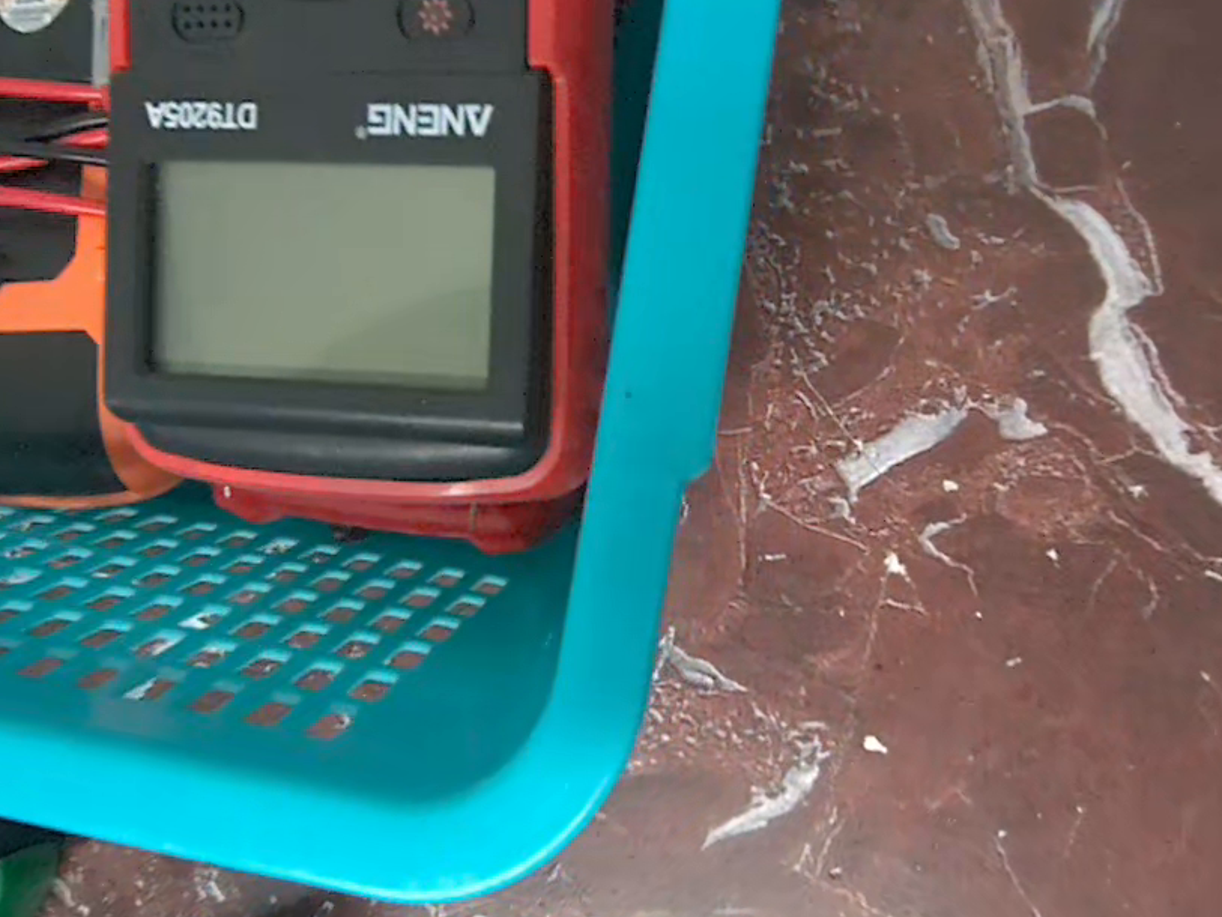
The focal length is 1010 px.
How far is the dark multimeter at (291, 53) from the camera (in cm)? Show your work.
Actual size ~ 8.4 cm
Endpoints: (116, 53), (609, 53)
Size in the image = 609 - 116 = 493 px
Distance = focal length * actual size / size in the image = 1010 * 8.4 / 493 = 17.2 cm
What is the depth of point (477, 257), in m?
0.16
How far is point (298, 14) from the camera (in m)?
0.17
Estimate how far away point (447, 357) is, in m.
0.17
